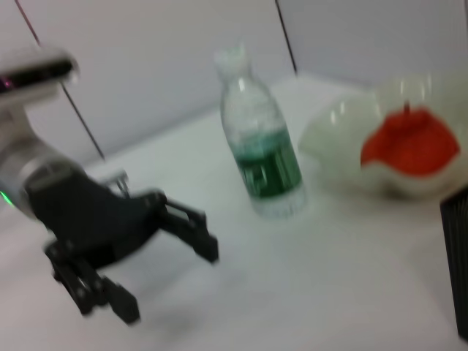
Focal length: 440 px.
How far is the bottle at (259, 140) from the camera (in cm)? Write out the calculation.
Actual size ≈ 17.2 cm
Edge pixels: (229, 49), (285, 217)
Size in pixels = sqrt((285 - 229)^2 + (217 - 49)^2) = 177 px
Depth = focal length * actual size / size in pixels = 440 * 17.2 / 177 = 42.8 cm
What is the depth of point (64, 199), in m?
0.311
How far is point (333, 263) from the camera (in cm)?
36.5
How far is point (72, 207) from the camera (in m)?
0.306
